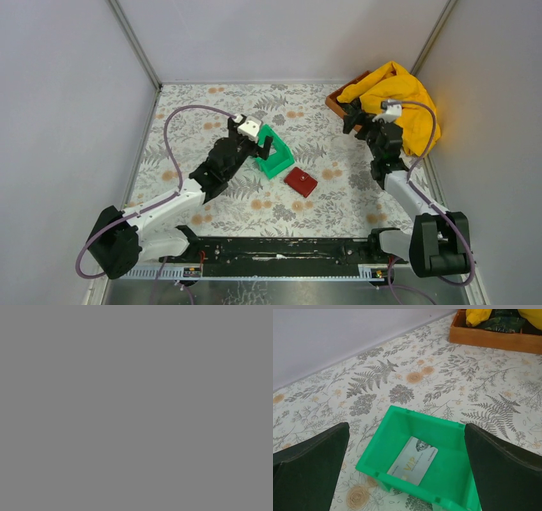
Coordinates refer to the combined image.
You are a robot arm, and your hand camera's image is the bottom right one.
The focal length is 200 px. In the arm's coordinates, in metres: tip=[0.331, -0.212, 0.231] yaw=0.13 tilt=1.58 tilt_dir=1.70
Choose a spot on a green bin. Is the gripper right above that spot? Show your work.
Green bin: pixel (425, 420)
Spot straight below the gripper: (422, 488)
Gap right in the image ≈ 0.010 m
Gap up in the image ≈ 0.104 m
Image right, in the arm's axes = (cos(yaw), sin(yaw)) = (cos(0.13), sin(0.13)) = (0.992, 0.130)
Image up, in the arm's axes = (-sin(yaw), cos(yaw)) = (-0.130, 0.992)
Move = gap right × image right + gap up × image up = 0.010 × (0.992, 0.130) + 0.104 × (-0.130, 0.992) = (-0.004, 0.104) m
New position = tip + move = (0.331, -0.212) + (-0.004, 0.104) = (0.327, -0.108) m
Distance to move = √((-0.004)² + 0.104²) = 0.104 m
Lined up (within 0.02 m)? 0.104 ≥ 0.02, so no
